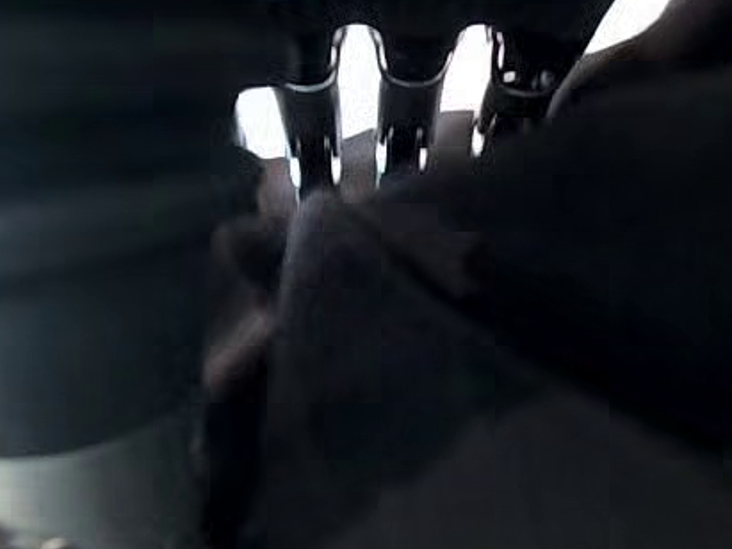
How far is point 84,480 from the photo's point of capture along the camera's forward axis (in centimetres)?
6.0

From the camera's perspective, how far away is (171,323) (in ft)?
0.197

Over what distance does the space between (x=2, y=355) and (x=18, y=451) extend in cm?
1.3

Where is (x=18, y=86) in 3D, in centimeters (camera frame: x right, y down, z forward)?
(-2.8, -1.5, 4.6)

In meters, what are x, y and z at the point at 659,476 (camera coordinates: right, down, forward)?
(0.031, 0.021, 0.055)

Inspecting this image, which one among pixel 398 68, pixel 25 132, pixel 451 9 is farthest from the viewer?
pixel 398 68

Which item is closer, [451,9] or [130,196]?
[130,196]

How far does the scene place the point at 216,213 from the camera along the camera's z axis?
5.8cm

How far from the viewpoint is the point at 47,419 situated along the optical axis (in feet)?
0.188

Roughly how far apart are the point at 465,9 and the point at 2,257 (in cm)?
6.3

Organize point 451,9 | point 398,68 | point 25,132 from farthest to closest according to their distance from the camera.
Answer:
point 398,68
point 451,9
point 25,132

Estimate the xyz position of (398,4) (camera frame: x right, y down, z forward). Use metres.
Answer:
(0.004, -0.034, 0.074)

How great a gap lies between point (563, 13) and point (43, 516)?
0.093m

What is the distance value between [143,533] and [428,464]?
37mm

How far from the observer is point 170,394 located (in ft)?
0.205

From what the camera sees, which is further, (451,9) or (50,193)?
(451,9)

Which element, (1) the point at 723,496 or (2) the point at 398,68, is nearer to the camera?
(1) the point at 723,496

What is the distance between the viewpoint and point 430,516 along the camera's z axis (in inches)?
2.39

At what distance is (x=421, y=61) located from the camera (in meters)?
0.111

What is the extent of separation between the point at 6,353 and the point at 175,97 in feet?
0.100

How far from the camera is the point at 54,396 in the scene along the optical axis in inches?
2.22

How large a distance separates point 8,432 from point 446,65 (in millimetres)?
101

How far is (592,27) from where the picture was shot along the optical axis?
83mm
